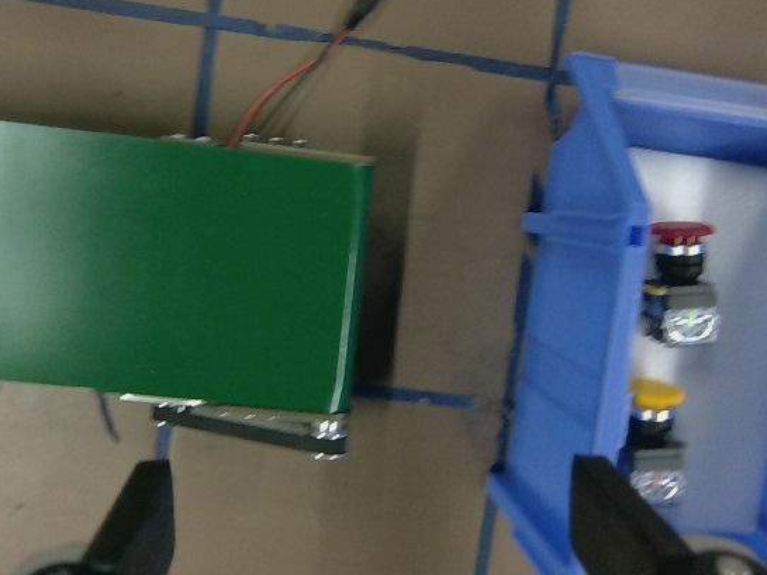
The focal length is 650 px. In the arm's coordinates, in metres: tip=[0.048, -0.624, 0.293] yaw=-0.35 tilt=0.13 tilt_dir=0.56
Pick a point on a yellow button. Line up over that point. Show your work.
Yellow button: at (656, 395)
Where the gripper would land: (312, 331)
Gap right in the image: about 0.221 m
Gap up in the image: about -0.051 m
Image right, in the arm's axes = (cos(yaw), sin(yaw)) = (cos(-0.35), sin(-0.35)) = (0.939, -0.343)
Image up, in the arm's axes = (-sin(yaw), cos(yaw)) = (0.343, 0.939)
Move = gap right * image right + gap up * image up = 0.221 * (0.939, -0.343) + (-0.051) * (0.343, 0.939) = (0.190, -0.124) m
Goal = tip + move = (0.048, -0.624) + (0.190, -0.124) = (0.238, -0.748) m
Length of the move = sqrt(0.190^2 + (-0.124)^2) = 0.227 m
Lined up to begin with (within 0.02 m)? 0.227 >= 0.02, so no
